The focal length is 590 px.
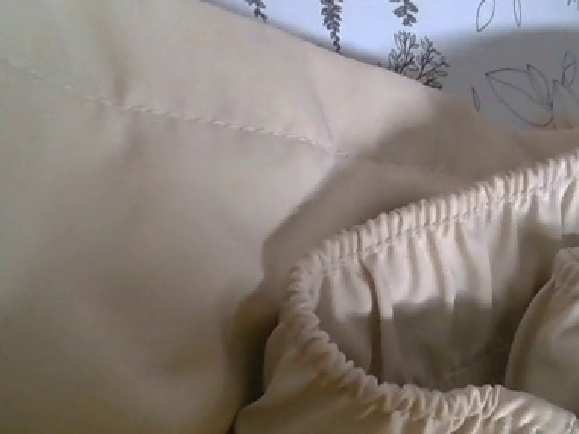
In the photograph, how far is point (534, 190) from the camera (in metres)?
0.113

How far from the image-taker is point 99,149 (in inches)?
3.96

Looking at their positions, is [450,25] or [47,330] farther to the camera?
[450,25]

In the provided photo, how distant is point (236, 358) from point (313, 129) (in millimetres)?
48

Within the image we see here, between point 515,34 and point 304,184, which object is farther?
point 515,34

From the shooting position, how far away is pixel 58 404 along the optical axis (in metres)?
0.087

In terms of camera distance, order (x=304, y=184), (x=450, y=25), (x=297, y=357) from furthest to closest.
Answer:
(x=450, y=25) → (x=304, y=184) → (x=297, y=357)

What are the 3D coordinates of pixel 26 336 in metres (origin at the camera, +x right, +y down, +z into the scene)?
(-0.039, 0.018, 0.089)

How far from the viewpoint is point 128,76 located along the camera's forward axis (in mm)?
105

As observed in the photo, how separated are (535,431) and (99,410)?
6.7 centimetres

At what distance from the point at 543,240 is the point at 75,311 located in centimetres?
8.8

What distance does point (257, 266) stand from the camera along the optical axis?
0.353 ft

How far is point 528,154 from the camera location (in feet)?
0.486

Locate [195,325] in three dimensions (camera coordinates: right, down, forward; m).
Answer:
(-0.016, 0.018, 0.100)

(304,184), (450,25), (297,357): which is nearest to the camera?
(297,357)

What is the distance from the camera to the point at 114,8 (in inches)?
4.18

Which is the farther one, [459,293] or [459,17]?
[459,17]

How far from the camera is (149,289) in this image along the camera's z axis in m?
0.099

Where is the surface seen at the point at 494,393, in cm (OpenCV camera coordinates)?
(3.2, 2.8, 8.9)

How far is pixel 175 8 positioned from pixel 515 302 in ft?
0.283

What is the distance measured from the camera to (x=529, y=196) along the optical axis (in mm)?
113

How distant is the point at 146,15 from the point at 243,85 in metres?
0.021

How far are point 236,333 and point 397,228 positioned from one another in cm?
3.4
